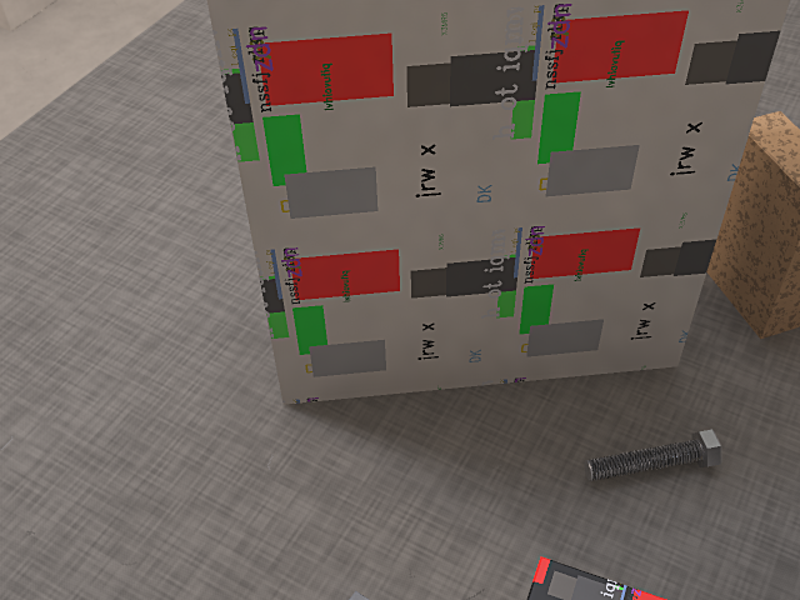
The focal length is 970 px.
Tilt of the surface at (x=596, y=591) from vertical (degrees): 90
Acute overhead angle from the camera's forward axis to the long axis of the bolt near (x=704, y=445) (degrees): 80
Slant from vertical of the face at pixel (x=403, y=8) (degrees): 0
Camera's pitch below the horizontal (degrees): 48
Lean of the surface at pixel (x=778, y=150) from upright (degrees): 89
